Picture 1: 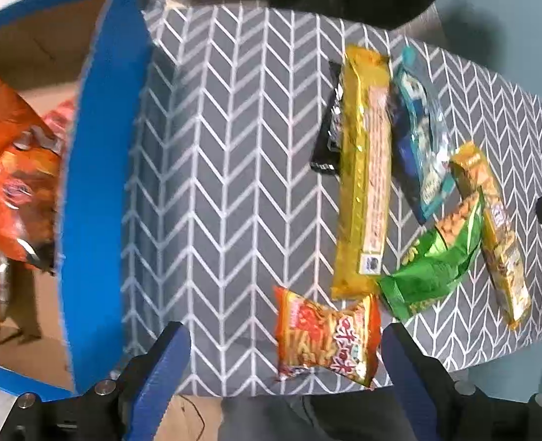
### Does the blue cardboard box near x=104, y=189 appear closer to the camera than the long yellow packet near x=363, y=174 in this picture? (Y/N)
Y

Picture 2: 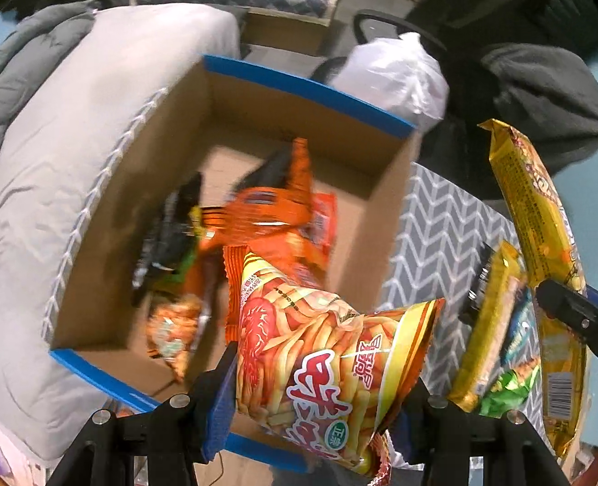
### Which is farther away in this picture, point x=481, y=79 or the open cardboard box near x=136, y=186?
point x=481, y=79

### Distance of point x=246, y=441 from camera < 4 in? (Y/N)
N

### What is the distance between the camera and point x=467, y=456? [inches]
1.7

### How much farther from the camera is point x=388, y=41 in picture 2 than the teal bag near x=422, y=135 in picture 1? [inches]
10.7

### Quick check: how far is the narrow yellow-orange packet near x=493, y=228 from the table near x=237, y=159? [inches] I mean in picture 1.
10.4

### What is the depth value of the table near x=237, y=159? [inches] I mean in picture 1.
10.0

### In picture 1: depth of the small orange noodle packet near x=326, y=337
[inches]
8.2

